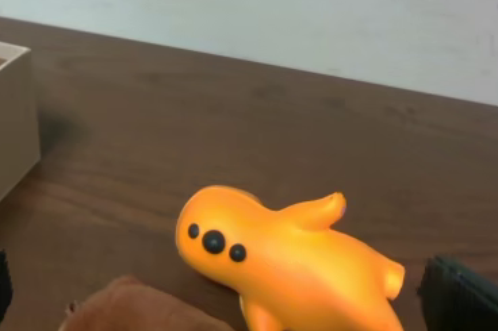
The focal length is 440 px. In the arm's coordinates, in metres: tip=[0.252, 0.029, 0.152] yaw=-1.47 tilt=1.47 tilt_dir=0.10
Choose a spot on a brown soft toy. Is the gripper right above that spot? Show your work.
Brown soft toy: pixel (131, 330)
Going straight down, the gripper lands: below the picture
Offset right in the picture ≈ -0.027 m
Offset up in the picture ≈ 0.056 m
Picture right, in the arm's axes = (cos(yaw), sin(yaw)) = (cos(-1.47), sin(-1.47)) = (0.101, -0.995)
Picture up, in the arm's axes = (-sin(yaw), cos(yaw)) = (0.995, 0.101)
Move = offset right × picture right + offset up × picture up = -0.027 × (0.101, -0.995) + 0.056 × (0.995, 0.101) = (0.053, 0.033) m
Goal = tip + move = (0.252, 0.029) + (0.053, 0.033) = (0.305, 0.062) m
Distance to move = √(0.053² + 0.033²) = 0.062 m
Lined up (within 0.02 m)? 0.062 ≥ 0.02, so no
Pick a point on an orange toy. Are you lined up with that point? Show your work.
Orange toy: pixel (313, 280)
Going straight down, the gripper lands: below the picture
Offset right in the picture ≈ 0.063 m
Offset up in the picture ≈ 0.098 m
Picture right, in the arm's axes = (cos(yaw), sin(yaw)) = (cos(-1.47), sin(-1.47)) = (0.101, -0.995)
Picture up, in the arm's axes = (-sin(yaw), cos(yaw)) = (0.995, 0.101)
Move = offset right × picture right + offset up × picture up = 0.063 × (0.101, -0.995) + 0.098 × (0.995, 0.101) = (0.104, -0.053) m
Goal = tip + move = (0.252, 0.029) + (0.104, -0.053) = (0.356, -0.024) m
Distance to move = √(0.104² + (-0.053)²) = 0.117 m
Lined up (within 0.02 m)? 0.117 ≥ 0.02, so no
